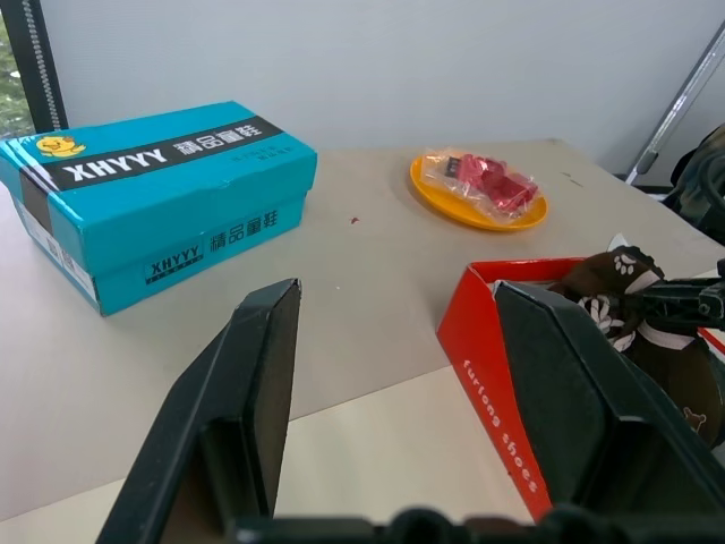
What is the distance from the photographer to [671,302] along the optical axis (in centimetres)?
28.7

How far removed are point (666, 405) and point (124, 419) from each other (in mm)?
315

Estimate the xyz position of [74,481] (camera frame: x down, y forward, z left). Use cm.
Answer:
(12.2, 25.9, 16.9)

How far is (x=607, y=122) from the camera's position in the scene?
2.837ft

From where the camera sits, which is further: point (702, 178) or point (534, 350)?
point (702, 178)

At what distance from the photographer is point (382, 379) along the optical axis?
36.2 centimetres

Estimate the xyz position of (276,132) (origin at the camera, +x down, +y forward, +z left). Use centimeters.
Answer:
(-14.7, 46.1, 8.8)

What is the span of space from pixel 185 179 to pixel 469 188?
37.4cm

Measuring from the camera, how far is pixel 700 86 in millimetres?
901

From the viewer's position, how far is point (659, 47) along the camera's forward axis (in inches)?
33.02

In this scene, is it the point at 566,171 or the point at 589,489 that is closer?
the point at 589,489

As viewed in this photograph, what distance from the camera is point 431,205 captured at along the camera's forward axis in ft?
1.945

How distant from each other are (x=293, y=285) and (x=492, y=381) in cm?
27.0

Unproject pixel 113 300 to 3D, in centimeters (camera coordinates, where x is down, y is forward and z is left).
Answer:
(2.1, 34.8, 19.5)

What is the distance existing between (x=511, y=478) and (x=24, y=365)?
13.85 inches

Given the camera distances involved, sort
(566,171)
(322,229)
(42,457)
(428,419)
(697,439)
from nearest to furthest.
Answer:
(697,439)
(42,457)
(428,419)
(322,229)
(566,171)

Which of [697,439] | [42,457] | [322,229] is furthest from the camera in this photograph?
[322,229]

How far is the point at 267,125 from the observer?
47.0 cm

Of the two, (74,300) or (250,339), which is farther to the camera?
(74,300)

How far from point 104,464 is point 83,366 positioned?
0.080 meters

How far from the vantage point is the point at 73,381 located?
1.004 ft

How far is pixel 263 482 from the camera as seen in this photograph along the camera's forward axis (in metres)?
0.067

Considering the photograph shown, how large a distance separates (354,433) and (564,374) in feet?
0.887
